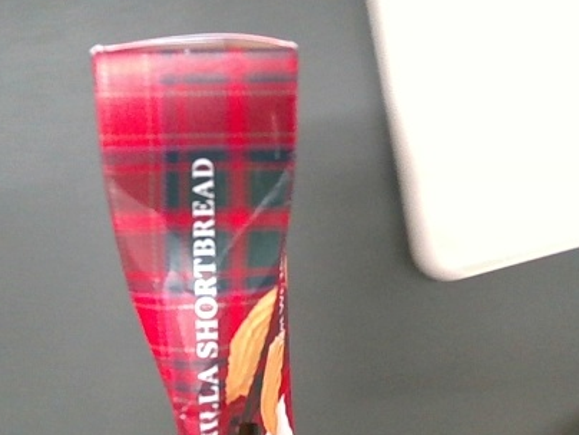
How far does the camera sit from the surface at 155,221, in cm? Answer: 10.1
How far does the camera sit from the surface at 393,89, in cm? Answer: 38.0
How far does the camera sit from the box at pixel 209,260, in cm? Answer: 10.3
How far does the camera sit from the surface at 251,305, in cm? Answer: 10.9
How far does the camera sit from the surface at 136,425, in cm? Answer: 40.7
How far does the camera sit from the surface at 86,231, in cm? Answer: 37.1
